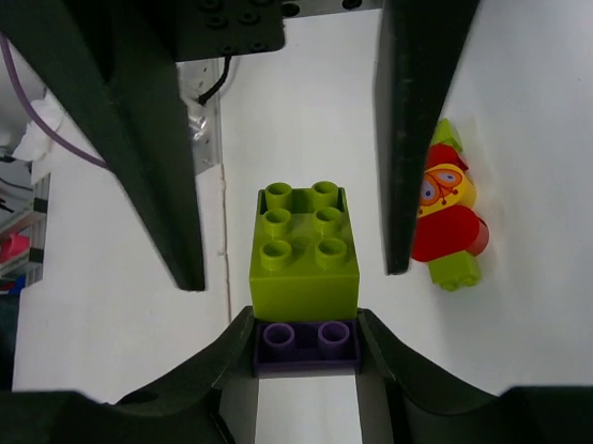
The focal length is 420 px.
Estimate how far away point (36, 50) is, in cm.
8.4
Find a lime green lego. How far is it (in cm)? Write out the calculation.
Pixel: (304, 275)
Edges: (251, 254), (354, 249)
Size in the image = √((354 − 251)² + (254 − 249)²) = 103 px
Real size ≈ 3.1 cm
Depth = focal length × real size ÷ size in the image = 420 × 3.1 ÷ 103 = 12.6 cm
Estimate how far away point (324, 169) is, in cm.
45.9
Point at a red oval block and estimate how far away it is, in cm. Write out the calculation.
Pixel: (444, 232)
Edges: (445, 209), (451, 252)
Size in the image = √((451 − 445)² + (252 − 209)²) = 43 px
Real size ≈ 3.6 cm
Depth = focal length × real size ÷ size in the image = 420 × 3.6 ÷ 43 = 35.2 cm
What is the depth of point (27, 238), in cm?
86.2
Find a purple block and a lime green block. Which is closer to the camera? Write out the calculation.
Purple block: at (298, 349), depth ≈ 12.5 cm
Lime green block: at (456, 270), depth ≈ 32.7 cm
Compare the depths: 12.5 < 32.7
Answer: purple block
